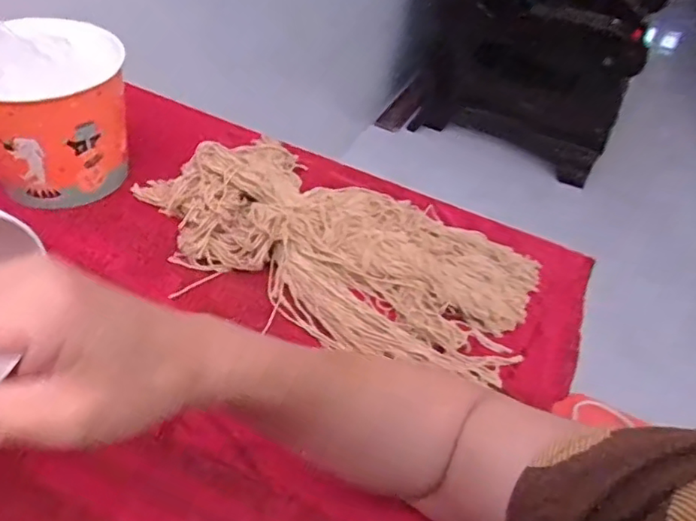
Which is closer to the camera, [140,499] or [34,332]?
[34,332]

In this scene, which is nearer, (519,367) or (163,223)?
(519,367)

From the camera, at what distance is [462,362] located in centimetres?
50.1

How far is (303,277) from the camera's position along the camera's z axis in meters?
0.552

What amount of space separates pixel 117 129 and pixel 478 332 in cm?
41.2

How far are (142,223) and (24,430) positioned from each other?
43.2 cm

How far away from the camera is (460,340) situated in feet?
1.696

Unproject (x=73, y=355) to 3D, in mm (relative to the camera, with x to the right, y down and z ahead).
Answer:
(-95, 33, 204)

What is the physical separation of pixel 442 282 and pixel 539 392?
12.8 cm

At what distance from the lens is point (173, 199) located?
60.8 cm

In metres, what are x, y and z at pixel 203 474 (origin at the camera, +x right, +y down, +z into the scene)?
(-0.102, 0.151, 0.414)

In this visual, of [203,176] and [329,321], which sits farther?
[203,176]

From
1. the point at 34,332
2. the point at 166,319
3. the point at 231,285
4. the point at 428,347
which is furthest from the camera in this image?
the point at 231,285

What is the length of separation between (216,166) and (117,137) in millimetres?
111

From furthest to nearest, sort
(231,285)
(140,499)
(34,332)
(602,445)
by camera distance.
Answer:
(231,285)
(140,499)
(602,445)
(34,332)

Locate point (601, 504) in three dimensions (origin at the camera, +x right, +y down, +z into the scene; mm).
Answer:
(125, 120, 288)

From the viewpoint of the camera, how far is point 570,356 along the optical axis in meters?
0.522

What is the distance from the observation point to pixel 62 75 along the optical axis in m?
0.536

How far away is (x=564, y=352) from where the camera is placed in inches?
20.66

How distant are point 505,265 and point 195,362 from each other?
40.2 centimetres

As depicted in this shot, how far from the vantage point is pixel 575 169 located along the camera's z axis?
1.918m

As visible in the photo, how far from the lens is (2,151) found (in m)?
0.556
